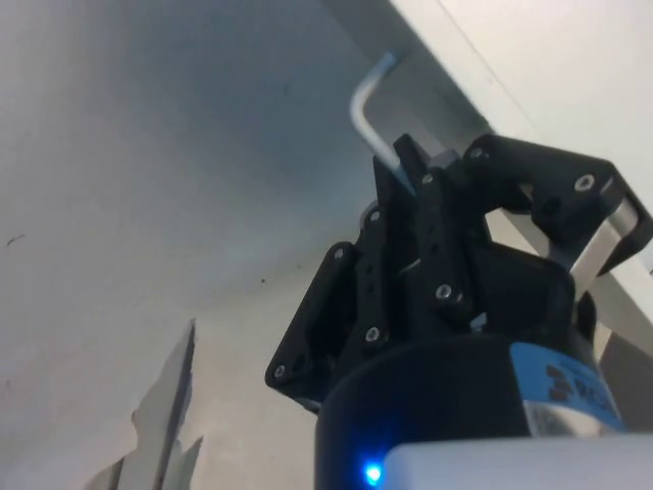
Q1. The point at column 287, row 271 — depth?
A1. 54.2 cm.

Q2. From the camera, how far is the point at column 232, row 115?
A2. 49.3 cm.

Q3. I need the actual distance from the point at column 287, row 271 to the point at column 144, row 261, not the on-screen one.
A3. 12.0 cm.

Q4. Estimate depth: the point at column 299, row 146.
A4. 51.2 cm.

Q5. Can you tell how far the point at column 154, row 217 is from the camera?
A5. 50.4 cm.

